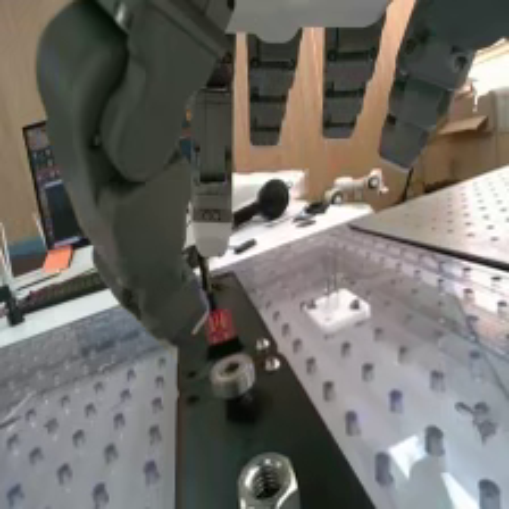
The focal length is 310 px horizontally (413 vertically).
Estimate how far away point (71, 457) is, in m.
0.177
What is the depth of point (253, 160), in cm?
250.9
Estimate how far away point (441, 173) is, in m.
2.836
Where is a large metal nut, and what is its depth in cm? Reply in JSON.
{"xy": [269, 482], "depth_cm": 10.4}
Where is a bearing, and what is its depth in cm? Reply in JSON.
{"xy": [232, 376], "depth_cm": 15.9}
